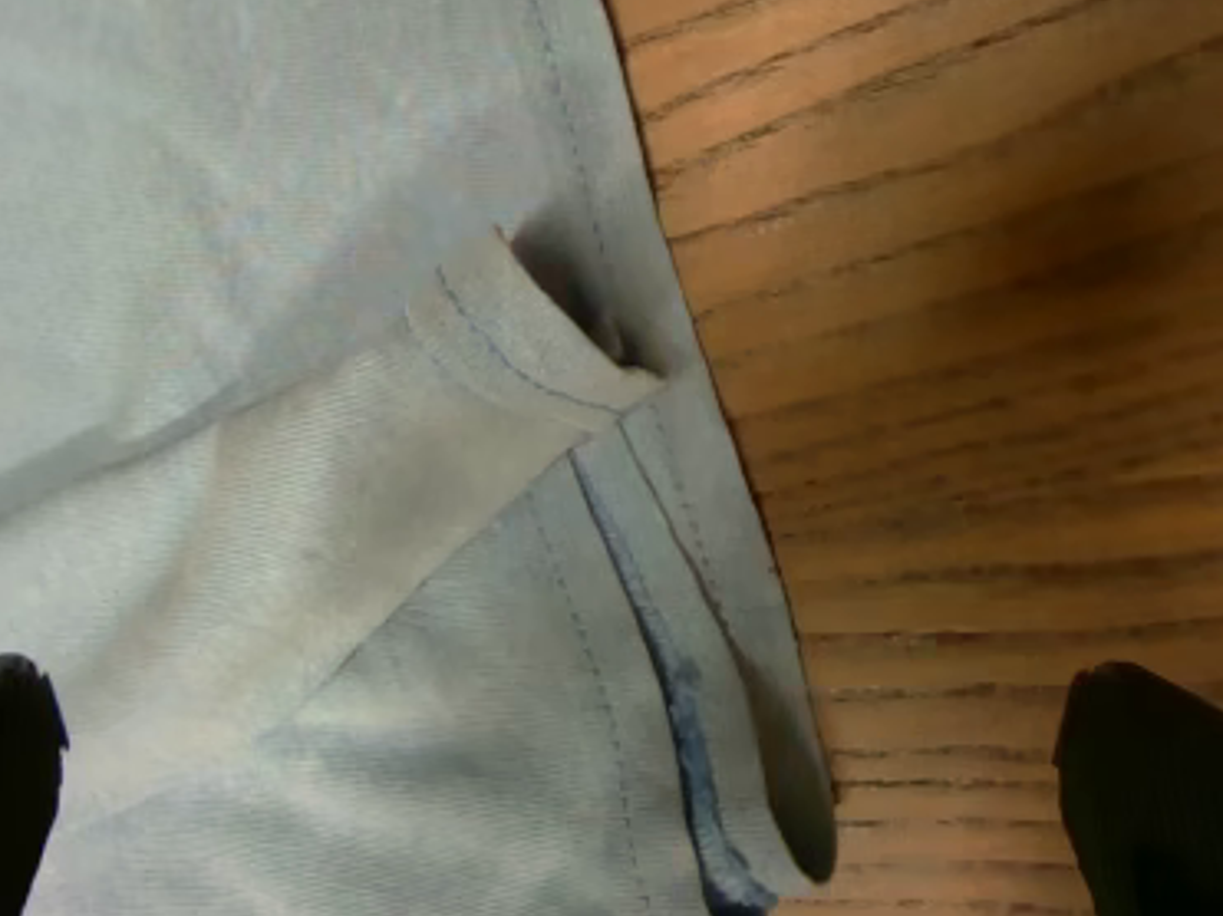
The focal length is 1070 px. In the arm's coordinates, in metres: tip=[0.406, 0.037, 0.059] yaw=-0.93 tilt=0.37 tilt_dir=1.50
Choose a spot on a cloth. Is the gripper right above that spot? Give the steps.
Cloth: at (57, 47)
Going straight down, the gripper lands at: (685, 481)
Error right in the picture: about -0.108 m
Error up in the picture: about 0.063 m
Picture right, in the arm's axes = (cos(yaw), sin(yaw)) = (cos(-0.93), sin(-0.93)) = (0.598, -0.802)
Picture up, in the arm's axes = (-sin(yaw), cos(yaw)) = (0.802, 0.598)
Move = error right * picture right + error up * picture up = -0.108 * (0.598, -0.802) + 0.063 * (0.802, 0.598) = (-0.014, 0.124) m
New position = tip + move = (0.406, 0.037) + (-0.014, 0.124) = (0.392, 0.161) m
Distance to move = sqrt((-0.014)^2 + 0.124^2) = 0.125 m
Lined up (within 0.02 m)? 0.125 >= 0.02, so no
